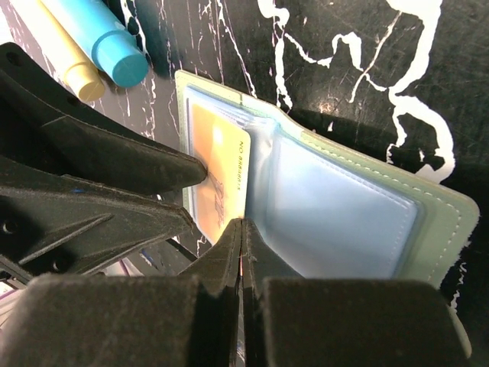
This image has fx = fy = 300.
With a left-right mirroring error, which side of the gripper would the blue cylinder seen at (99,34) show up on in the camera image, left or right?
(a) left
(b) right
b
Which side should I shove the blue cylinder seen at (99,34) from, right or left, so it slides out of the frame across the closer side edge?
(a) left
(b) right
b
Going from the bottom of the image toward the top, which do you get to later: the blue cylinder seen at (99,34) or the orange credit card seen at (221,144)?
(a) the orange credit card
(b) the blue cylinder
b
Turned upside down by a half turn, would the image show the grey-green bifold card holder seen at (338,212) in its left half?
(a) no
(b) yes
b
